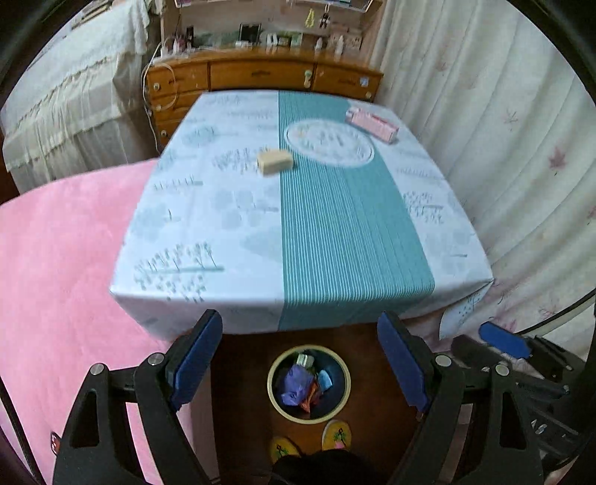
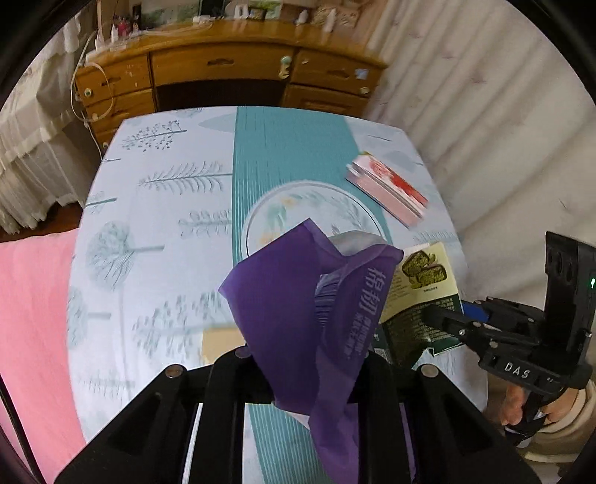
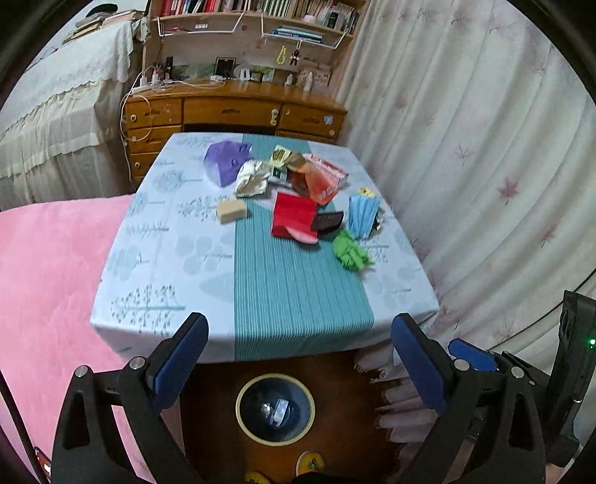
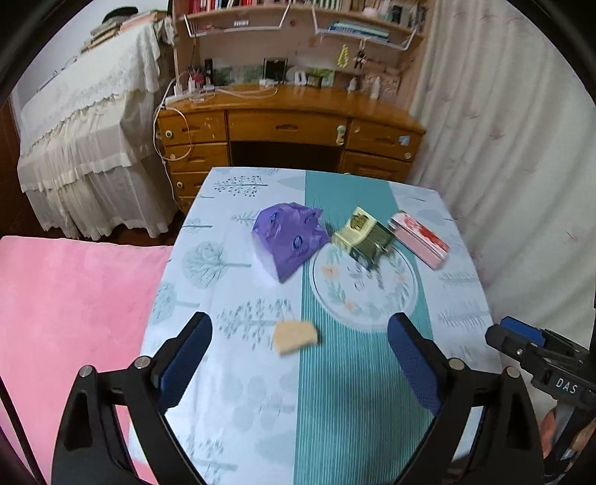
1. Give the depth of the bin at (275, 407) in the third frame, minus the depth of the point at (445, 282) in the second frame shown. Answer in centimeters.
59.9 centimeters.
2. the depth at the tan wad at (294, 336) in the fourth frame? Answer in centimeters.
~29.6 centimeters.
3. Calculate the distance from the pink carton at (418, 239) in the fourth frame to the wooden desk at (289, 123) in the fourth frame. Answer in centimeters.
~68.7 centimeters.
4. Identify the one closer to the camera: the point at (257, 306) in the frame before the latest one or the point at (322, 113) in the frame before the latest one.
The point at (257, 306) in the frame before the latest one.
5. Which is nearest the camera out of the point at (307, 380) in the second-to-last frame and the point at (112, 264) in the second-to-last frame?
The point at (112, 264) in the second-to-last frame.
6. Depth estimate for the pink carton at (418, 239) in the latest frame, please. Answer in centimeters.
~40.5 centimeters.
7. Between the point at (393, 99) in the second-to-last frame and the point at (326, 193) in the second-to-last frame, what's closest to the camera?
The point at (326, 193) in the second-to-last frame.
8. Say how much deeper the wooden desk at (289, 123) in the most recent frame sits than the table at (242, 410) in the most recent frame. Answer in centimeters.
~56.4 centimeters.
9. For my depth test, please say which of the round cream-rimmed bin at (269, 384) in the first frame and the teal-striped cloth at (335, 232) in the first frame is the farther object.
The round cream-rimmed bin.
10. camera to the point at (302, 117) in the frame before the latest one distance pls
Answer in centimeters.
~102.8 centimeters.
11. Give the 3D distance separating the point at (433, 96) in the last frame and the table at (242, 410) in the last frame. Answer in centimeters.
~118.8 centimeters.
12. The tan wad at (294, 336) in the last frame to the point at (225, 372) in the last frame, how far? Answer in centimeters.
~11.2 centimeters.
